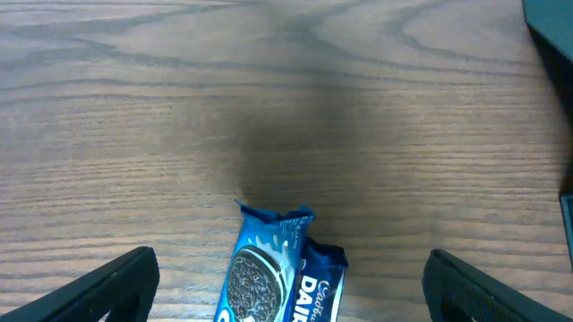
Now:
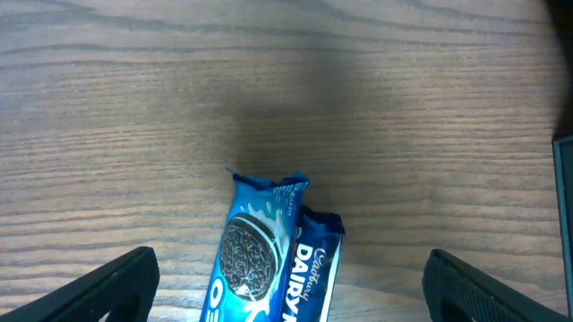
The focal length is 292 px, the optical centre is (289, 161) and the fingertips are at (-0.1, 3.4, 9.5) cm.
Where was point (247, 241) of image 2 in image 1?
[254, 272]
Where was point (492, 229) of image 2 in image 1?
[492, 263]
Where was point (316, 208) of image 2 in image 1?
[320, 240]
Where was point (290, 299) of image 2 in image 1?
out of view
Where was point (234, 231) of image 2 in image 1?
[241, 263]
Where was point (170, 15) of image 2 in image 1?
[185, 53]
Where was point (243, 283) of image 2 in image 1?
[250, 315]
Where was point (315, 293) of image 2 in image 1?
out of view
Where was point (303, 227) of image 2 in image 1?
[308, 259]
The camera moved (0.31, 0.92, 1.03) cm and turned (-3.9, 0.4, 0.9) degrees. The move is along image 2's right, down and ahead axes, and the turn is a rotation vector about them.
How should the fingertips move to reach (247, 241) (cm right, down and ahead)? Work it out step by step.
In image 1: (254, 272)
Lens distortion: small
Corrected for the turn = (254, 272) rotated by (3.9, -0.4, -0.9) degrees = (254, 250)
Disparity in y = 250 − 241 = 9 px, too small to triangulate
Depth by eye ≈ 16.7 cm
Right of the camera = (x − centre x) × depth / focal length = (247 − 289) × 16.7 / 292 = -2.4 cm
Down from the camera = (y − centre y) × depth / focal length = (241 − 161) × 16.7 / 292 = 4.6 cm
Offset = (right, down, depth) − fingertips = (-2.4, 4.6, 16.7) − (-0.1, 3.4, 9.5) = (-2.3, 1.2, 7.2) cm
Between the fingers? no
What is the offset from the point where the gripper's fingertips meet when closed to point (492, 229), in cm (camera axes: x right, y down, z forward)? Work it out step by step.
In image 1: (492, 263)
Lens distortion: small
Corrected for the turn = (492, 263) rotated by (3.9, -0.4, -0.9) degrees = (486, 238)
Disparity in y = 238 − 229 = 9 px, too small to triangulate
Depth by eye ≈ 21.0 cm
Right of the camera ≈ 14.9 cm
Down from the camera ≈ 5.0 cm
Offset = (right, down, depth) − fingertips = (14.9, 5.0, 21.0) − (-0.1, 3.4, 9.5) = (15.0, 1.6, 11.5) cm
Between the fingers? no
